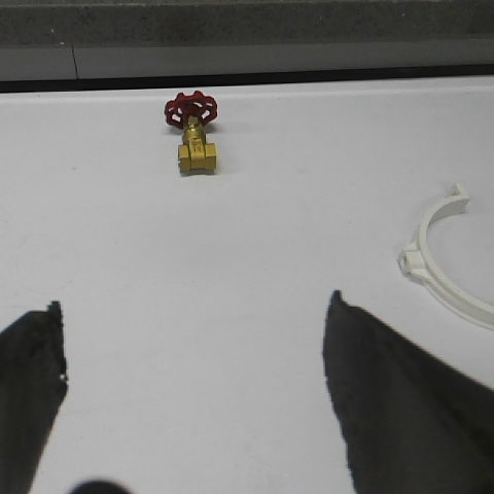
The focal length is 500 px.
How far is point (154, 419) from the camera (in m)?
0.33
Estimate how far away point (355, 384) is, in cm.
10.2
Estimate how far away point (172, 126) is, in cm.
49.9
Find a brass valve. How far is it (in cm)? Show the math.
Position in the image: (187, 113)
Edges: (190, 96), (190, 174)
Size in pixels = 174 - 96 = 78 px
Real size: about 7.2 cm
Depth = focal length * real size / size in pixels = 500 * 7.2 / 78 = 46.2 cm
